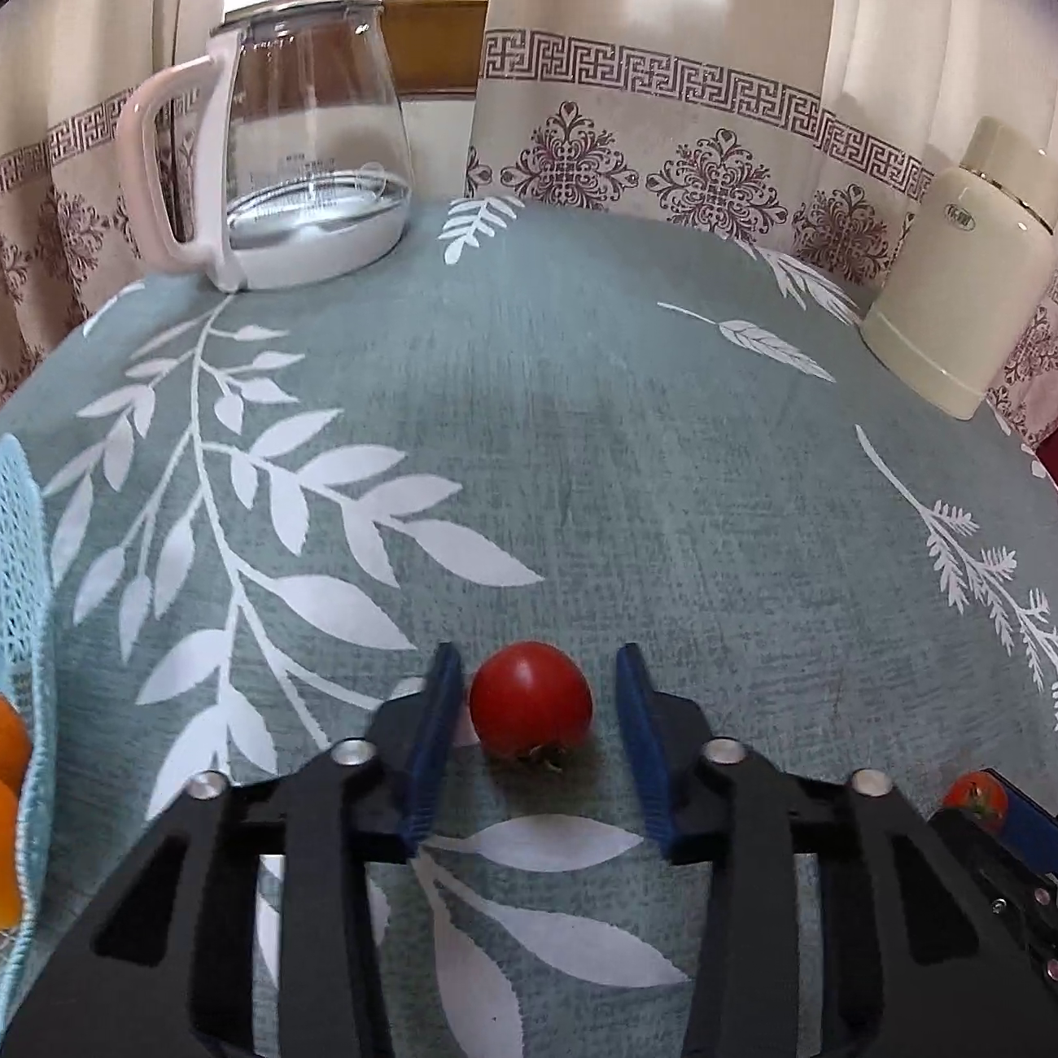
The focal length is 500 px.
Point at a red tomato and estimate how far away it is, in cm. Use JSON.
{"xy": [528, 699], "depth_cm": 10.5}
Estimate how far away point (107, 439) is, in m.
0.16
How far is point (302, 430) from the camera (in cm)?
17.4
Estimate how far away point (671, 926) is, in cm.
9.2
